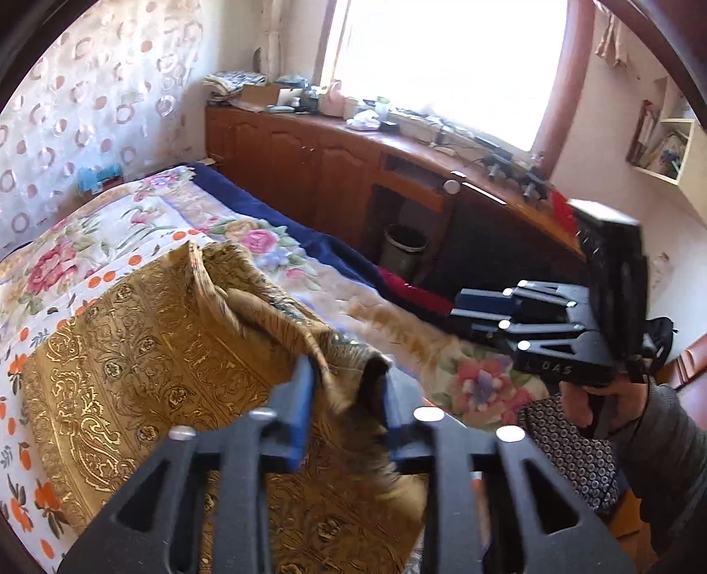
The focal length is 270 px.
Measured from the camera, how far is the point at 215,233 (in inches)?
29.76

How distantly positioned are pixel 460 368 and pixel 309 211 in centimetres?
114.2

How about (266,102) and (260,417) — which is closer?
(260,417)

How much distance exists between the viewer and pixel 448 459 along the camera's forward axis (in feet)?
0.202

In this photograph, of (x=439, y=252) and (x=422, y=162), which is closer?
(x=439, y=252)

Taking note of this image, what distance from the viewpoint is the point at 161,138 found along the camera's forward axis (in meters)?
1.288

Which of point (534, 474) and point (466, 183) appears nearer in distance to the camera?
point (534, 474)

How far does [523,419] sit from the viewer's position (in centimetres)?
42.8

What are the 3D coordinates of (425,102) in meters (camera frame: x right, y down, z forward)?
(0.430, -1.063, 1.166)

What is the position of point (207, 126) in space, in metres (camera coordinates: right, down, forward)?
(-1.015, -1.249, 1.515)

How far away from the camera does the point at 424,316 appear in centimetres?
63.2

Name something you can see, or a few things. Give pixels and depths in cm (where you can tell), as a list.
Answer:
- waste bin [403,252]: 131.0 cm
- orange-dotted white sheet [27,442]
- gold patterned cloth [131,353]: 18.1 cm
- dark dotted garment [571,446]

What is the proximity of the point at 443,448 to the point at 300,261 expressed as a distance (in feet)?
2.276

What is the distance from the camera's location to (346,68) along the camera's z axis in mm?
1269

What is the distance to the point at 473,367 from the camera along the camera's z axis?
0.539 metres

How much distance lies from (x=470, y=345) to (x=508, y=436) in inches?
22.11

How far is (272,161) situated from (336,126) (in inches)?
17.82

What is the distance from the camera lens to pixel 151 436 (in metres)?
0.145
